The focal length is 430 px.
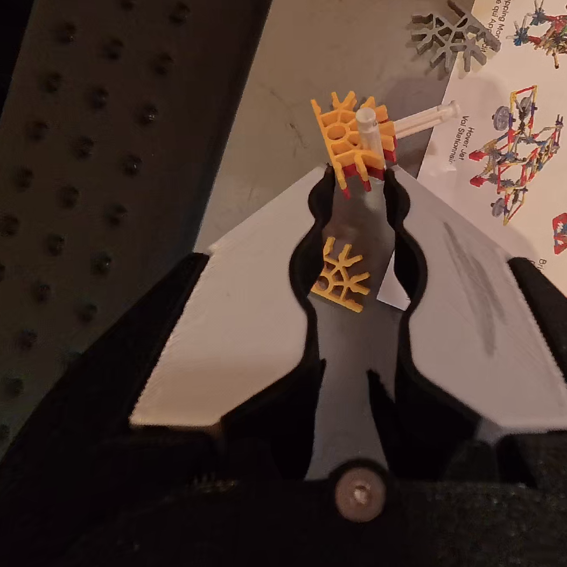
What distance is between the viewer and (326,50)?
17.4 cm

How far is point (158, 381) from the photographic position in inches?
3.02

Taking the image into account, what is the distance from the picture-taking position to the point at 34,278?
212mm

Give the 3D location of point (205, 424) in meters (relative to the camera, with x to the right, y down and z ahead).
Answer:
(-0.010, 0.020, 0.070)

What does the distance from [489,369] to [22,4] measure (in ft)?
0.859

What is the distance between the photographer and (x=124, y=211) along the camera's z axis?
0.194 metres

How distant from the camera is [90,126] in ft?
0.637

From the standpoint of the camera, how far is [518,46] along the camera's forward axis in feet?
0.470

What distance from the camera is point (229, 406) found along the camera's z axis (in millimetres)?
71

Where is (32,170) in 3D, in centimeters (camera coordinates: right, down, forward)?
(-10.5, -5.1, 20.6)

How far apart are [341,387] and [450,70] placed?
0.138 metres

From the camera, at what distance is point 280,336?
80 mm
